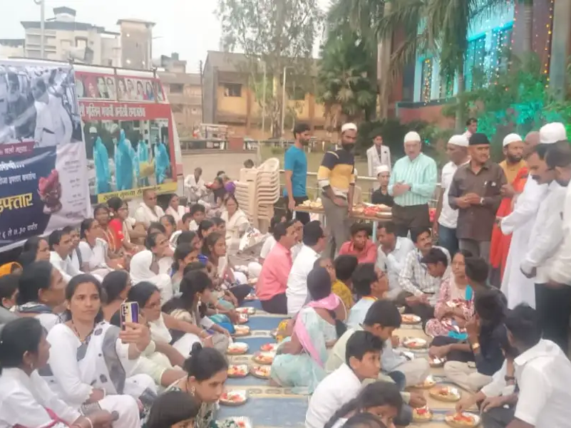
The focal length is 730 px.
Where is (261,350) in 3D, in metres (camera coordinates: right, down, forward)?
(-0.19, 1.05, 5.67)

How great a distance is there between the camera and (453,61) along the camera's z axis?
53.4 ft

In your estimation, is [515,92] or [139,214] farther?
[515,92]

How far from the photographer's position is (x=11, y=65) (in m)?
8.00

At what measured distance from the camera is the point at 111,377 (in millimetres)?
4074

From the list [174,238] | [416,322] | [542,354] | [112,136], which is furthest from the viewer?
[112,136]

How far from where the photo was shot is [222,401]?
4.57 m

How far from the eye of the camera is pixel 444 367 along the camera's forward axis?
531cm

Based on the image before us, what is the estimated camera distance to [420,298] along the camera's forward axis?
6.70m

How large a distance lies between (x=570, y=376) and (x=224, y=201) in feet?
23.8

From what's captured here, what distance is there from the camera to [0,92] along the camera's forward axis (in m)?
7.74

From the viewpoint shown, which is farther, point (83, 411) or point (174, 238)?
point (174, 238)

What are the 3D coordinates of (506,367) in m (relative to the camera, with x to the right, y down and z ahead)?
(1.32, 0.92, 4.33)

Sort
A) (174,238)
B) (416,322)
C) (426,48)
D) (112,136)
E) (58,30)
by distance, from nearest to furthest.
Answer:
(416,322)
(174,238)
(112,136)
(426,48)
(58,30)

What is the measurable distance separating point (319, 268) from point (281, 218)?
3762 millimetres

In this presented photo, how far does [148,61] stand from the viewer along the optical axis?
46.8 meters

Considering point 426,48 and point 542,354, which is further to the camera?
point 426,48

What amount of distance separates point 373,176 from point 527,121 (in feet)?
13.8

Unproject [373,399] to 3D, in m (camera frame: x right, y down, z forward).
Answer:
(0.39, 0.82, 3.23)

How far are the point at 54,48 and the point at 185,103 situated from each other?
440 inches

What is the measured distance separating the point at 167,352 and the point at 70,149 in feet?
15.4

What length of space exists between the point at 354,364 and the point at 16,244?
5.38m

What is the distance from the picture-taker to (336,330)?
5047 mm
